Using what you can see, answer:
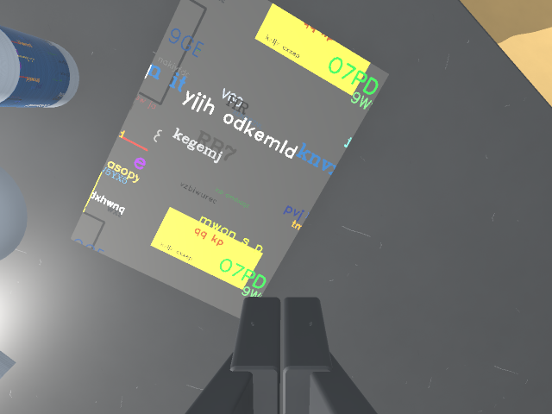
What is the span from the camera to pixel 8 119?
305 millimetres

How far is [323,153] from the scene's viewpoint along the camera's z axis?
0.30m

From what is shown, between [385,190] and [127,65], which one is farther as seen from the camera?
[385,190]

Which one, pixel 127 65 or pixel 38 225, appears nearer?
pixel 127 65

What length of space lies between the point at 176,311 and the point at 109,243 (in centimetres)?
7.9

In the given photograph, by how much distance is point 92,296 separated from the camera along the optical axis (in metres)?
0.34

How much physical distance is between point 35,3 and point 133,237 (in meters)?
0.18

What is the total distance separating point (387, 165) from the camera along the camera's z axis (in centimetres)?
32.0

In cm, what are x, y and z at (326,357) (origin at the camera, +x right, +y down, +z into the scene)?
(1.1, 3.2, 8.7)

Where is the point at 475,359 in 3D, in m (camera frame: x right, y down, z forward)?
(0.178, 0.136, 0.362)

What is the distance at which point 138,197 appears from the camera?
307mm

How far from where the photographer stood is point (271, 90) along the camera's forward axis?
293 millimetres

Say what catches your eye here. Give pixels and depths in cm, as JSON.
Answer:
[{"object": "book", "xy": [227, 148], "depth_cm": 30.1}]

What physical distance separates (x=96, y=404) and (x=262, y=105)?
0.29 metres

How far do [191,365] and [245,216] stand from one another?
0.14 metres

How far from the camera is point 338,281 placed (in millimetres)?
341

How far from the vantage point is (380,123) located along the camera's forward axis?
0.31 m
